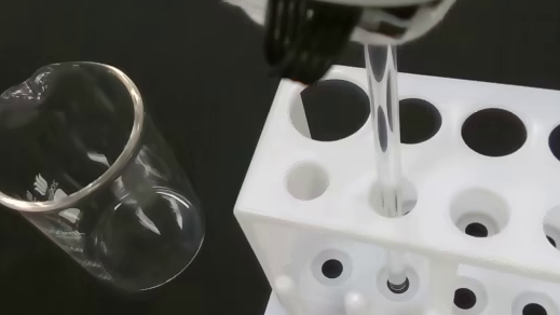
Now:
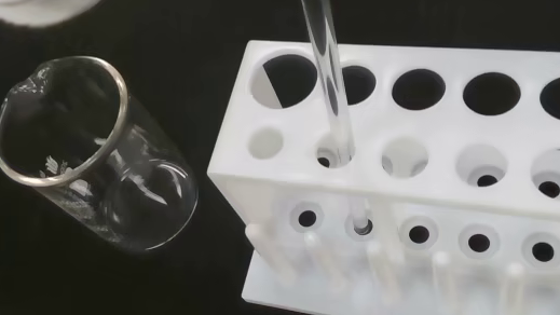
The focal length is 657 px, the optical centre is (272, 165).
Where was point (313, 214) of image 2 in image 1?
[339, 263]
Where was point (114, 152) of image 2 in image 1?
[119, 177]
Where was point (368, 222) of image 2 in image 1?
[405, 279]
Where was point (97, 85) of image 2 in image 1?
[106, 97]
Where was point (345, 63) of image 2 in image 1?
[404, 94]
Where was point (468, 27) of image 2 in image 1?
[521, 66]
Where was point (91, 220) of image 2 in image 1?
[81, 253]
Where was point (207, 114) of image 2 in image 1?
[220, 139]
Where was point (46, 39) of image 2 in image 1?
[43, 41]
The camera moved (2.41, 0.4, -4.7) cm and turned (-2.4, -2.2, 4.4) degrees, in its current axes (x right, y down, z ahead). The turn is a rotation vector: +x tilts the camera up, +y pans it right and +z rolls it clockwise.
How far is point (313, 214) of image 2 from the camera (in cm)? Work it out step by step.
Same point in image 1: (339, 263)
Lens distortion: small
Corrected for the turn = (339, 263) rotated by (2.4, 2.2, -4.4) degrees = (370, 229)
Disparity in x = 370 - 313 = 57 px
Pixels from centre = 370 - 272 = 98 px
Depth = (focal length * move right - pixels from centre * move ahead) / disparity = (657 * 2.41 - 98 * (-4.7)) / 57 = (1583.37 - (-460.6)) / 57 = 2043.97 / 57 = 35.9 cm
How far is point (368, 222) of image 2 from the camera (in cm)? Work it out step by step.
Same point in image 1: (405, 279)
Lens distortion: small
Corrected for the turn = (405, 279) rotated by (2.4, 2.2, -4.4) degrees = (438, 240)
Disparity in x = 438 - 368 = 70 px
Pixels from centre = 438 - 272 = 166 px
Depth = (focal length * move right - pixels from centre * move ahead) / disparity = (657 * 2.41 - 166 * (-4.7)) / 70 = (1583.37 - (-780.2)) / 70 = 2363.57 / 70 = 33.8 cm
